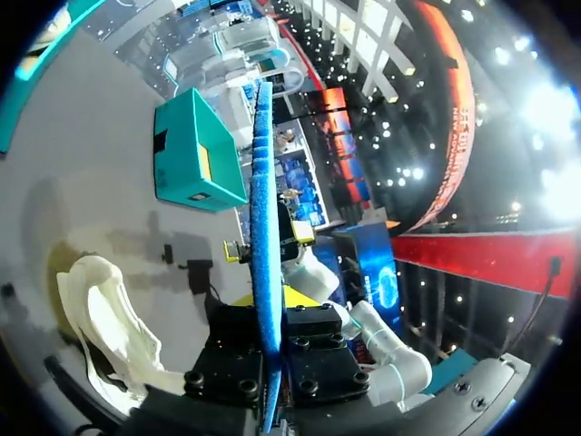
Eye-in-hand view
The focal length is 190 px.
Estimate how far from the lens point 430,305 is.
about 406.0 centimeters
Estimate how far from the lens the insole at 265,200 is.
about 6.9 centimeters
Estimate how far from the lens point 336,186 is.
about 594.6 centimeters
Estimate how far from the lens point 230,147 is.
about 76.4 centimeters
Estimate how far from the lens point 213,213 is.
about 72.3 centimeters
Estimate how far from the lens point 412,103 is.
about 350.2 centimeters
